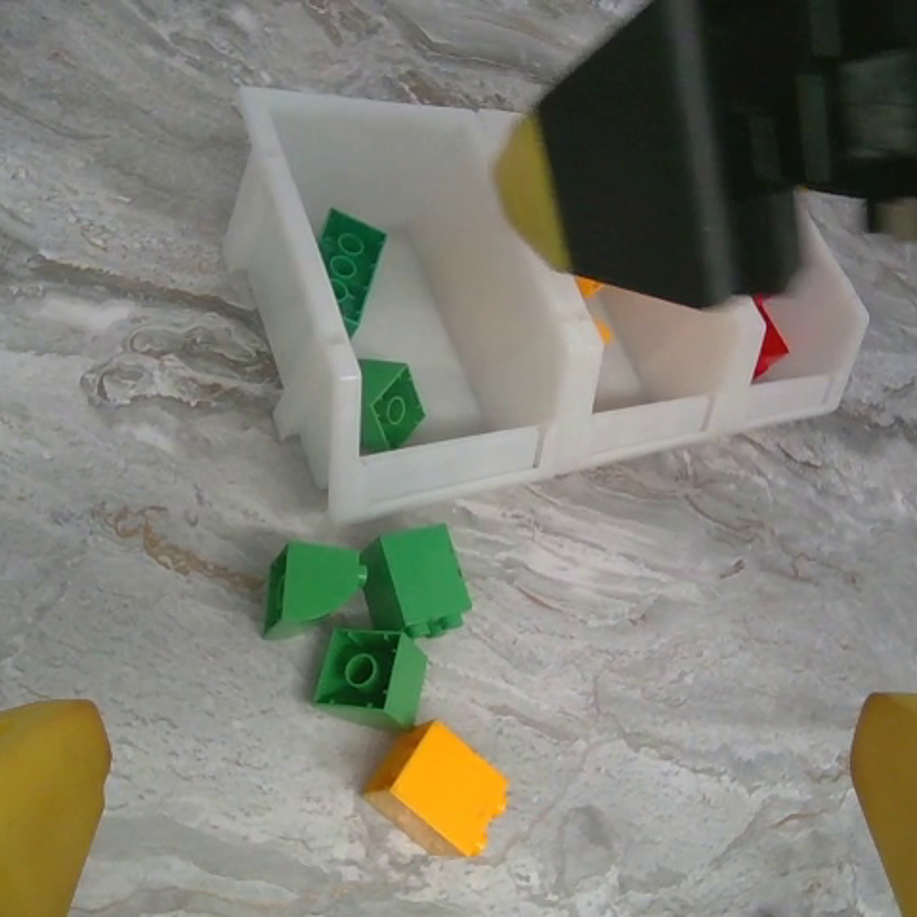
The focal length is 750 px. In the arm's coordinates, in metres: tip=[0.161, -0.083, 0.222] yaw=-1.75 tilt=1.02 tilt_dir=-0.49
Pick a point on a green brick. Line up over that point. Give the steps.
Green brick: pixel (314, 581)
Where the gripper would land: (206, 821)
Gap right in the image ~ 0.022 m
Gap up in the image ~ 0.082 m
Image right, in the arm's axes = (cos(yaw), sin(yaw)) = (cos(-1.75), sin(-1.75)) = (-0.178, -0.984)
Image up, in the arm's axes = (-sin(yaw), cos(yaw)) = (0.984, -0.178)
Move = gap right * image right + gap up * image up = 0.022 * (-0.178, -0.984) + 0.082 * (0.984, -0.178) = (0.077, -0.036) m
Goal = tip + move = (0.161, -0.083) + (0.077, -0.036) = (0.238, -0.119) m
Length of the move = sqrt(0.077**2 + (-0.036)**2) = 0.085 m
Lined up to begin with (within 0.02 m)? 0.085 >= 0.02, so no
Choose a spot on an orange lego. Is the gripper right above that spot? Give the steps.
Orange lego: pixel (432, 788)
Where the gripper would land: (206, 821)
Gap right in the image ~ 0.073 m
Gap up in the image ~ 0.012 m
Image right, in the arm's axes = (cos(yaw), sin(yaw)) = (cos(-1.75), sin(-1.75)) = (-0.178, -0.984)
Image up, in the arm's axes = (-sin(yaw), cos(yaw)) = (0.984, -0.178)
Move = gap right * image right + gap up * image up = 0.073 * (-0.178, -0.984) + 0.012 * (0.984, -0.178) = (-0.001, -0.074) m
Goal = tip + move = (0.161, -0.083) + (-0.001, -0.074) = (0.160, -0.157) m
Length of the move = sqrt((-0.001)**2 + (-0.074)**2) = 0.074 m
Lined up (within 0.02 m)? 0.074 >= 0.02, so no
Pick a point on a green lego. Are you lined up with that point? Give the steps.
Green lego: pixel (373, 669)
Where the gripper would land: (206, 821)
Gap right in the image ~ 0.054 m
Gap up in the image ~ 0.056 m
Image right, in the arm's axes = (cos(yaw), sin(yaw)) = (cos(-1.75), sin(-1.75)) = (-0.178, -0.984)
Image up, in the arm's axes = (-sin(yaw), cos(yaw)) = (0.984, -0.178)
Move = gap right * image right + gap up * image up = 0.054 * (-0.178, -0.984) + 0.056 * (0.984, -0.178) = (0.045, -0.063) m
Goal = tip + move = (0.161, -0.083) + (0.045, -0.063) = (0.206, -0.146) m
Length of the move = sqrt(0.045**2 + (-0.063)**2) = 0.077 m
Lined up (within 0.02 m)? 0.077 >= 0.02, so no
